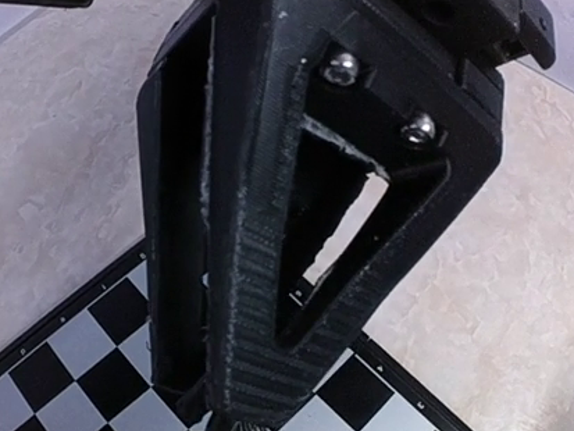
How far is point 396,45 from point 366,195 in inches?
10.89

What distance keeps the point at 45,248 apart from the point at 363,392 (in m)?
0.228

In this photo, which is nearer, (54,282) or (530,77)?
(54,282)

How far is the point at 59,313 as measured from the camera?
0.881 feet

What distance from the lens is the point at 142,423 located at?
0.239 metres

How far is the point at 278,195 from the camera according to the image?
7.2 cm

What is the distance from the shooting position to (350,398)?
0.255 meters

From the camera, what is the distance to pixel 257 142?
0.069m

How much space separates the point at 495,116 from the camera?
0.090 metres

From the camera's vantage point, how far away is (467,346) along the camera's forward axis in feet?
0.952

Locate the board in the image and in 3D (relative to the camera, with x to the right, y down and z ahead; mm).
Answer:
(27, 427), at (-143, 119, 230)

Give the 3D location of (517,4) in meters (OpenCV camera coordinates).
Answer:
(0.047, -0.042, 0.086)

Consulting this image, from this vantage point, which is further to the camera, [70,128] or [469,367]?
[70,128]

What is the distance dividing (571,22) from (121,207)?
497 mm

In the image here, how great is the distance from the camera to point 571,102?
1.401ft

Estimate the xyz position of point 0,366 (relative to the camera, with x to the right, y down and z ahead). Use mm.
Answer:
(-168, 90, 247)

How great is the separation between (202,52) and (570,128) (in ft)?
1.374

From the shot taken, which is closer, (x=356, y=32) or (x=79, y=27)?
(x=356, y=32)
